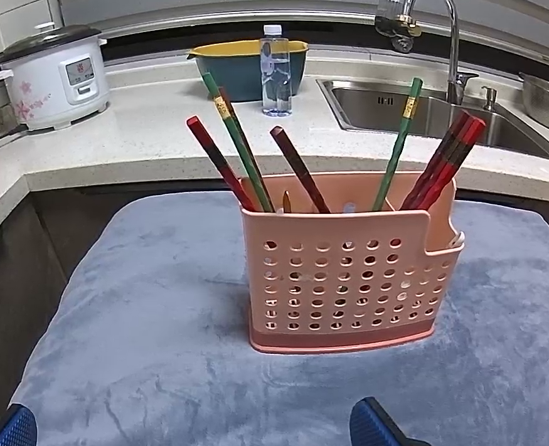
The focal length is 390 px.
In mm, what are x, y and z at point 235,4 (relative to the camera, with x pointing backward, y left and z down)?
(-989, 75, -638)

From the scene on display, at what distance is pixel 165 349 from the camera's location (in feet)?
1.09

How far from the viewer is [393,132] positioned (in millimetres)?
678

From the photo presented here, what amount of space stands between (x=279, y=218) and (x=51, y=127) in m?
0.74

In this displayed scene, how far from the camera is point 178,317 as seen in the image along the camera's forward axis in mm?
369

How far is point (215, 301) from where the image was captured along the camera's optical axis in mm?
390

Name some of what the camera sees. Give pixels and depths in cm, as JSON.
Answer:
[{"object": "steel sink", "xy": [428, 115], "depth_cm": 102.6}, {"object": "pink perforated caddy", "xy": [349, 285], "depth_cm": 29.7}]

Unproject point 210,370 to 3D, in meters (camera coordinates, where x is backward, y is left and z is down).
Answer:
(-0.314, 0.053, 0.127)

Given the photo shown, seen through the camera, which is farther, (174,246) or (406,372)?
(174,246)

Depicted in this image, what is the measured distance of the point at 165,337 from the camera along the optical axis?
1.129ft

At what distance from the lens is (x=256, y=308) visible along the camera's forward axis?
0.32 metres

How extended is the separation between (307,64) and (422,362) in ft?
3.03

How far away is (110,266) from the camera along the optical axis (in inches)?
17.38

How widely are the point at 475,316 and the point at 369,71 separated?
86.6 cm

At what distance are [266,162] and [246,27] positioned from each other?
0.69 m

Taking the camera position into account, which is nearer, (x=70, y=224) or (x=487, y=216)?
(x=487, y=216)

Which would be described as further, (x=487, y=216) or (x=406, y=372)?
(x=487, y=216)

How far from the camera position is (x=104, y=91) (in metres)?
0.83
